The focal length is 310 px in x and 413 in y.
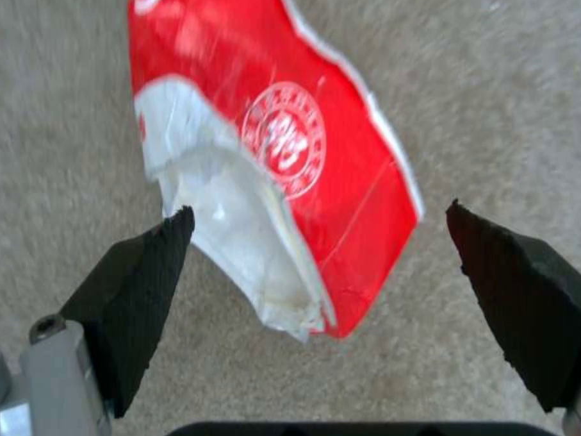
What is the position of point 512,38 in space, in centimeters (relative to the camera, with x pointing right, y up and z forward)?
(15.7, 9.5, 21.6)

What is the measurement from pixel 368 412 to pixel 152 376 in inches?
5.67

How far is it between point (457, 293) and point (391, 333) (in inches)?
2.26

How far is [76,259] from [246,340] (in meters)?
0.096

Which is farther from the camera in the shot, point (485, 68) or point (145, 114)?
point (485, 68)

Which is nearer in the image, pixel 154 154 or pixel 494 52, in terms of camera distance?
pixel 154 154

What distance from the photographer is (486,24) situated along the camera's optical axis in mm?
209

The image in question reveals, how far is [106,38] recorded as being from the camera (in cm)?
15.4

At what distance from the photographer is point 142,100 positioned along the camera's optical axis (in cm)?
15.6

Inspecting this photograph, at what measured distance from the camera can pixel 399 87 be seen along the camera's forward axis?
0.649 feet

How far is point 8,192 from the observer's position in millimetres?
150

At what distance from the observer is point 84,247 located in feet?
0.527

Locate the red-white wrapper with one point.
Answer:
[277, 179]

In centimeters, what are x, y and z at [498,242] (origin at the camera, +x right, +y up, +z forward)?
(6.5, -0.6, 9.6)

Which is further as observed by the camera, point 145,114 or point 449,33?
point 449,33

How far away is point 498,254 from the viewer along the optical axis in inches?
3.77

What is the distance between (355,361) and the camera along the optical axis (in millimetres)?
211
